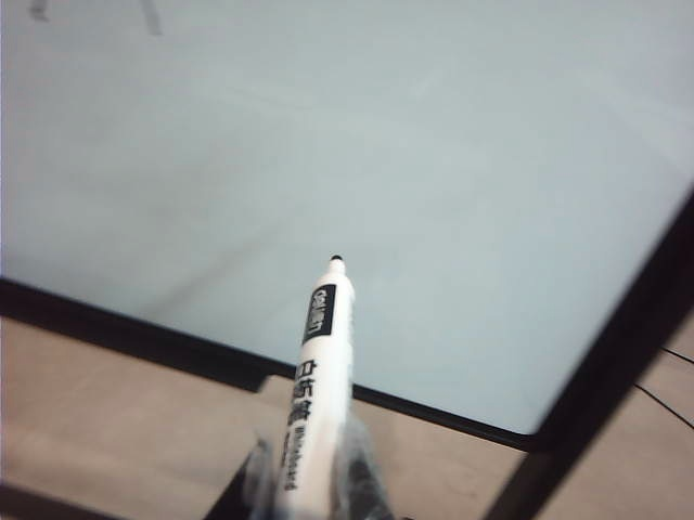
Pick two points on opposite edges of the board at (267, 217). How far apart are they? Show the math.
Actual size ≈ 45.0 cm
Edges: (8, 217), (670, 217)
Size in the image = 670 − 8 = 662 px
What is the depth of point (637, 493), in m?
1.188
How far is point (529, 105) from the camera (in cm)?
26.6
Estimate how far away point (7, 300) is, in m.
0.398
